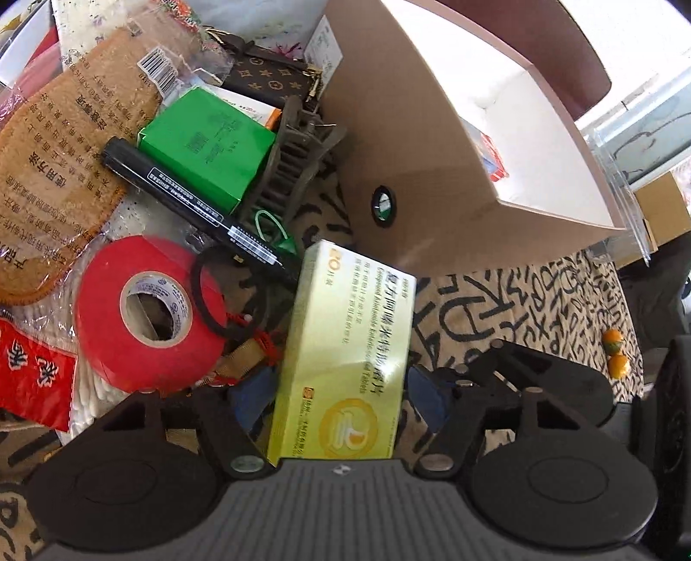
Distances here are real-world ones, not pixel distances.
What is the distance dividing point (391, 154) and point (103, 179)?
15.3 cm

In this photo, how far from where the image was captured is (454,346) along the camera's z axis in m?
0.229

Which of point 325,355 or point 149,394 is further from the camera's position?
point 325,355

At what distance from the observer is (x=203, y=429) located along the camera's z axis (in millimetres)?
74

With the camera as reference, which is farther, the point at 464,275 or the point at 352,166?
the point at 464,275

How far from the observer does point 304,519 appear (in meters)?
0.046

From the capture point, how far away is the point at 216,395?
3.56 inches

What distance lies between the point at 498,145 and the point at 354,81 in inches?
11.37

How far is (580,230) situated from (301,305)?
0.202 m

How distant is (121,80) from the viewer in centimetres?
10.7

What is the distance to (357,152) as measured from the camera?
202 millimetres

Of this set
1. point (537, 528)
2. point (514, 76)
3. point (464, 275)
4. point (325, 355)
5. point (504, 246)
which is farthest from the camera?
point (514, 76)

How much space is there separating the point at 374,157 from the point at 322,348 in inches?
4.80

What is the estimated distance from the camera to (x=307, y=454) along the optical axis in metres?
0.130

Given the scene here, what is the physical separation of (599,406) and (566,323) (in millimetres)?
265

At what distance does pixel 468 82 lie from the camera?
0.335 meters

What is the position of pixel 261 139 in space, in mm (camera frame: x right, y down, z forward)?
(-44, -86, 163)

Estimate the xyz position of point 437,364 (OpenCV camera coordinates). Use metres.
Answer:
(0.069, 0.051, 0.216)

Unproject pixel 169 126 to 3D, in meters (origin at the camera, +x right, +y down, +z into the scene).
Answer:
(-0.084, -0.082, 0.126)

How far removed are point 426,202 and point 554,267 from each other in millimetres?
306

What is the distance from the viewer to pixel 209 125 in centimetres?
14.3

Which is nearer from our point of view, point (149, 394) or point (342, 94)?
point (149, 394)

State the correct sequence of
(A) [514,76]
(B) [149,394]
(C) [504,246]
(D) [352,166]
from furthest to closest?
1. (A) [514,76]
2. (D) [352,166]
3. (C) [504,246]
4. (B) [149,394]
